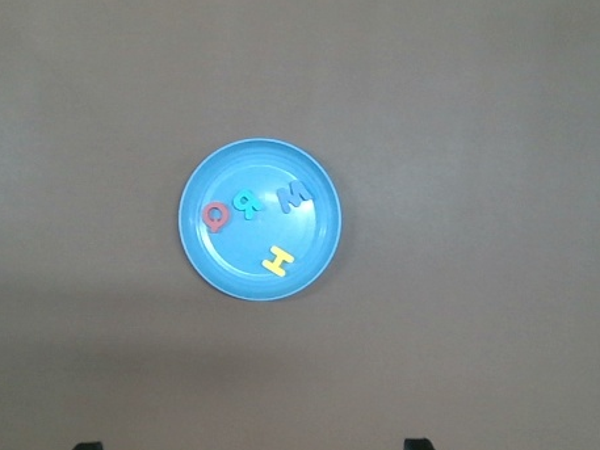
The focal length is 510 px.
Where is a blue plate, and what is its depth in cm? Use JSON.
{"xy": [261, 210], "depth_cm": 63.2}
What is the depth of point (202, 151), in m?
0.636
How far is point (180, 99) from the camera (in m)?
0.631
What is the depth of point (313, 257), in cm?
62.8
